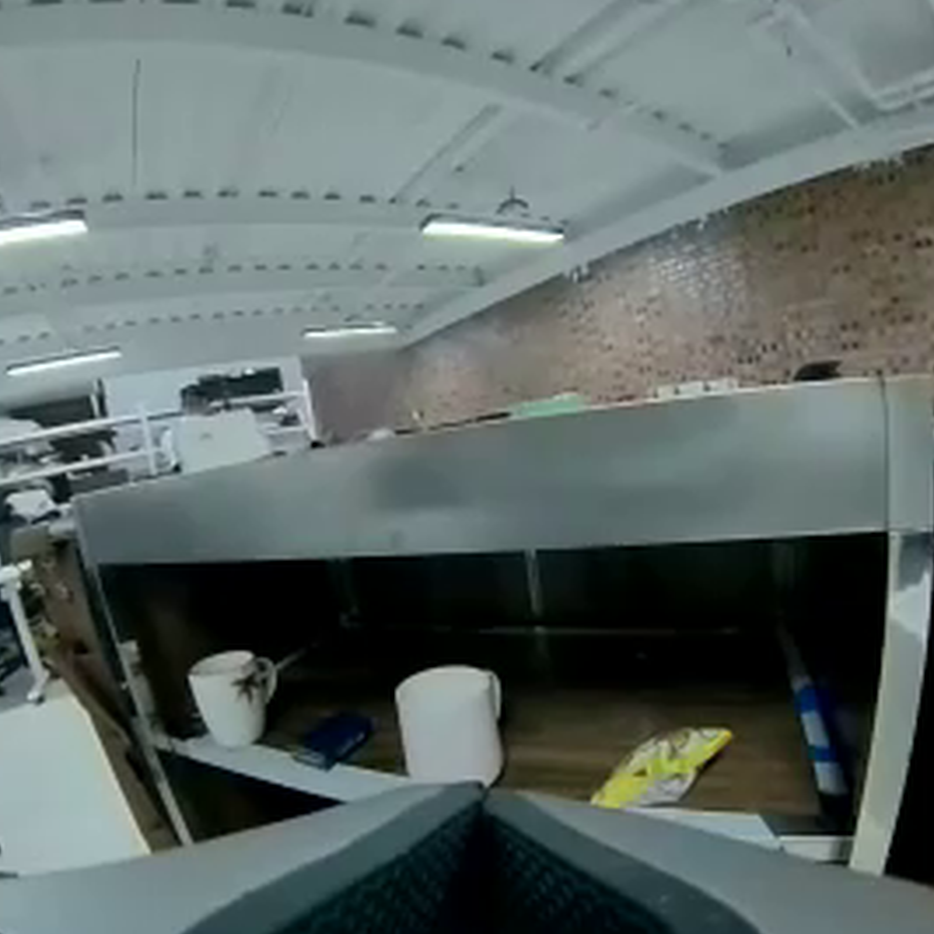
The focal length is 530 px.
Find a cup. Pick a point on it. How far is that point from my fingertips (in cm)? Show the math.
Where the fingertips would meet: at (467, 779), depth ~ 10.7 cm
Cup: at (449, 704), depth ~ 42.1 cm
Ahead = object depth - fingertip depth = 42.1 - 10.7 = 31.4 cm
Right of the fingertips ~ -3.4 cm
Down from the fingertips ~ 9.0 cm
Distance = sqrt(ahead**2 + right**2 + down**2) = sqrt(31.4**2 + (-3.4)**2 + 9.0**2) = 32.8 cm
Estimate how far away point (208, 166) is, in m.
2.483
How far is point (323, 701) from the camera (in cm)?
63.5
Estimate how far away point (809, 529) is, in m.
0.255
